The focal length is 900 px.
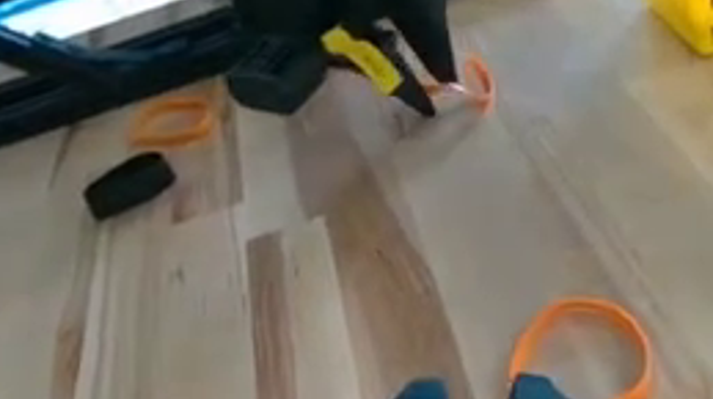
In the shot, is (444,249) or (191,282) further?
(191,282)

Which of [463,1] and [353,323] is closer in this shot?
[353,323]

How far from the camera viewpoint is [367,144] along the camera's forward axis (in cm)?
52.2

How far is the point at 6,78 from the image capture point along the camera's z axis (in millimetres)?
748

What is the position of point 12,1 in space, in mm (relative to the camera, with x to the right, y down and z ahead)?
(-365, -210, 985)

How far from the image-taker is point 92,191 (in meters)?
0.534

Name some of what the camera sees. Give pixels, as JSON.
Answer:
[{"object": "orange band", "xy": [582, 350]}]

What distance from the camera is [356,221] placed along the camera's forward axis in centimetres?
46.3

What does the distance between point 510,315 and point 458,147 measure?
0.139 m

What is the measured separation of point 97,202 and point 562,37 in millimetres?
299

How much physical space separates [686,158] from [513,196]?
85 millimetres

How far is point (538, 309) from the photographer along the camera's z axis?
1.218 feet

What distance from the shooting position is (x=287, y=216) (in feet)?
1.598

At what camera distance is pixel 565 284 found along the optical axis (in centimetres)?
37.9

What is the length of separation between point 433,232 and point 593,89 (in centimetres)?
13.7

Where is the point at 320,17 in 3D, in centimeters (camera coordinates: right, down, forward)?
(-1.7, -9.1, 46.2)

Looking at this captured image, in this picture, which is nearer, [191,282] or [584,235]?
[584,235]

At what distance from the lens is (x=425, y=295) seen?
401 millimetres
